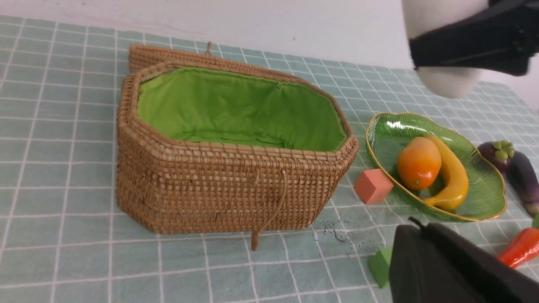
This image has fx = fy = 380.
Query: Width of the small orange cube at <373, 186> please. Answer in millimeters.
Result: That'd be about 49 millimeters.
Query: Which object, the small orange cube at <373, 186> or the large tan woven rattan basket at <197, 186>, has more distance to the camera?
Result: The more distant is the small orange cube.
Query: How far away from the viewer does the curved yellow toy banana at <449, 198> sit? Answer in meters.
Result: About 0.573 meters from the camera.
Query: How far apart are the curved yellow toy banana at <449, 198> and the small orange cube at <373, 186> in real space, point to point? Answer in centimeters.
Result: It's about 12.4 centimeters.
